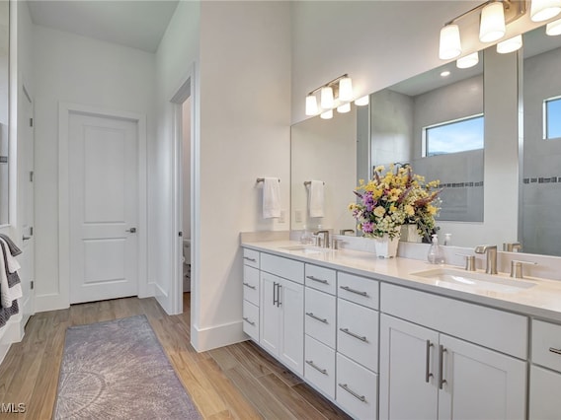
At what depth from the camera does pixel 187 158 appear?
13.6 feet

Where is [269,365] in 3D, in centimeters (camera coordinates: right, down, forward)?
(-8, 114, 223)

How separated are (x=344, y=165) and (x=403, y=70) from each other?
76 cm

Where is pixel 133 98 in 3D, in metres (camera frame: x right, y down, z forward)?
(-1.82, -1.39, 3.74)

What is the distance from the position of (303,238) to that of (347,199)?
0.52 meters

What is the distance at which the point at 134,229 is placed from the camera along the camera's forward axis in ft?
12.4

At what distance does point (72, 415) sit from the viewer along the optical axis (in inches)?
65.1

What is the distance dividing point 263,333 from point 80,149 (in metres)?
2.98

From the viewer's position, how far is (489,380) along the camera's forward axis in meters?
1.06

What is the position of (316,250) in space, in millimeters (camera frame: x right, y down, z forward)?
(278, 319, 2378)

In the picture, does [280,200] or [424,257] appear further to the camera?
[280,200]

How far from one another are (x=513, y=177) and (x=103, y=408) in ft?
8.14

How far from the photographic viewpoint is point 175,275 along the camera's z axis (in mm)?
3164

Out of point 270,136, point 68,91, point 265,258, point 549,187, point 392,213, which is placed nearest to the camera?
point 549,187

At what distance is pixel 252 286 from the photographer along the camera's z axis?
8.05ft

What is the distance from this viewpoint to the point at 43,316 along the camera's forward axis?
309 cm

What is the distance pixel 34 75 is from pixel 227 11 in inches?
90.1

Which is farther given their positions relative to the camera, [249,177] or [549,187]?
[249,177]

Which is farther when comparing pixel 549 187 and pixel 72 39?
pixel 72 39

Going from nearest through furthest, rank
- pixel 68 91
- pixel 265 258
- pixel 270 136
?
pixel 265 258, pixel 270 136, pixel 68 91

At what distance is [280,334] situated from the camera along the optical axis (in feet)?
6.94

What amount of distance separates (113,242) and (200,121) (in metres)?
2.17

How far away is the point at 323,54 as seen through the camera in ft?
8.38
